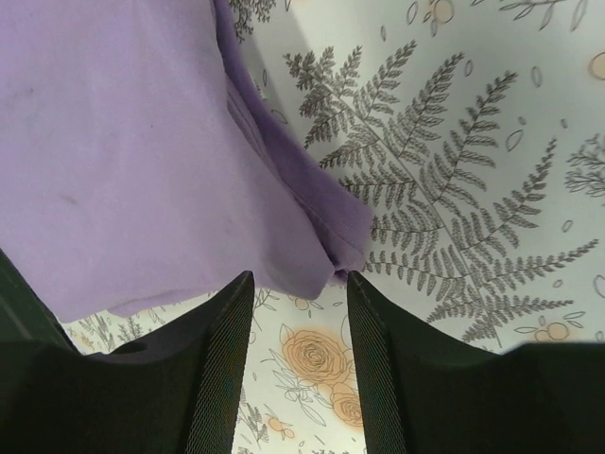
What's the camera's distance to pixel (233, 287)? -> 0.122 m
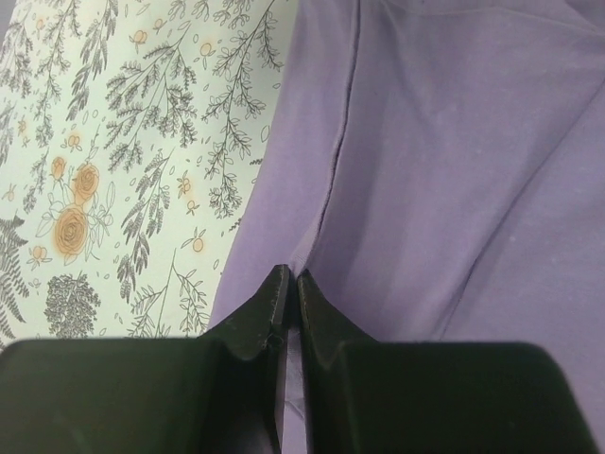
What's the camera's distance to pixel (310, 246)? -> 0.168 m
